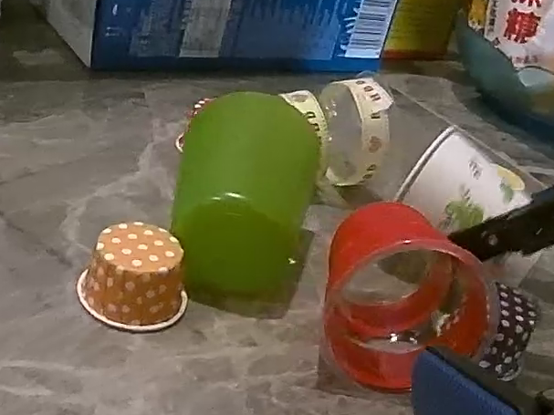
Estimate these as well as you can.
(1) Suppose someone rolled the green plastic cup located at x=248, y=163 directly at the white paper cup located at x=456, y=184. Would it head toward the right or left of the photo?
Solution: Right.
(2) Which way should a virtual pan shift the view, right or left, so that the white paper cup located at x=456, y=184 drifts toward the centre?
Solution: Right.
